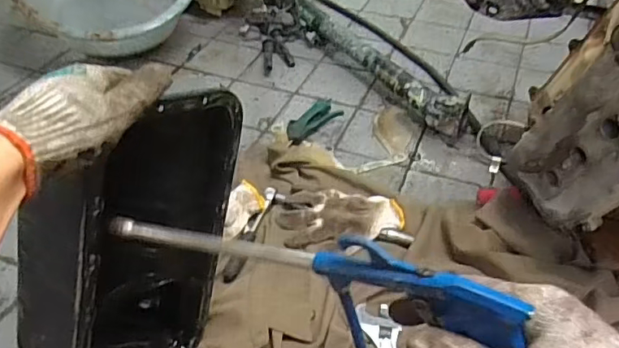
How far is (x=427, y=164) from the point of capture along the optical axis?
98.3 centimetres

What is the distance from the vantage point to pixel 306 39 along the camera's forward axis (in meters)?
1.255

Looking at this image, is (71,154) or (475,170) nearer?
(71,154)

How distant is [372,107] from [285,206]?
33.7 cm

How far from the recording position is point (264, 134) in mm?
1048

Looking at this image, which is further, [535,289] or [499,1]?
[499,1]

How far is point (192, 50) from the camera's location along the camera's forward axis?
1250mm

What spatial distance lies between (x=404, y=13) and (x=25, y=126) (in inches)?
45.83

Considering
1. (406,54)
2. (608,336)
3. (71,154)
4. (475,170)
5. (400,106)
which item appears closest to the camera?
(608,336)

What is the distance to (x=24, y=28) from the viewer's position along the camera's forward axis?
1304 millimetres

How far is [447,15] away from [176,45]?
68.5cm

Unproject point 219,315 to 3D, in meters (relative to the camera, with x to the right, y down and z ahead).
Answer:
(-0.129, 0.204, 0.750)

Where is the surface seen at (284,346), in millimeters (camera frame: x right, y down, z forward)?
(-34, 236, 713)

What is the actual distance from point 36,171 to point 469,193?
0.741 metres

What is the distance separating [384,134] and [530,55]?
43.5 centimetres

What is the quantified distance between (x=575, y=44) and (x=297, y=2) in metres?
0.641

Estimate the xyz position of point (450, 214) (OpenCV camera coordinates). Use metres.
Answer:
(0.232, 0.066, 0.858)

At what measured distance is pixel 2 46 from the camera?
126.0 centimetres

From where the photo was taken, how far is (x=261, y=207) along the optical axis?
865 millimetres

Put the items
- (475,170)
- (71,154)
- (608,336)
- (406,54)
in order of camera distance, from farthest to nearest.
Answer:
(406,54) → (475,170) → (71,154) → (608,336)

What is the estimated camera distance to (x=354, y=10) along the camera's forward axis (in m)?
1.355

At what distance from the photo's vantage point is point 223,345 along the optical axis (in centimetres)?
70.5

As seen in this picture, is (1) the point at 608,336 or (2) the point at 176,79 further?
(2) the point at 176,79
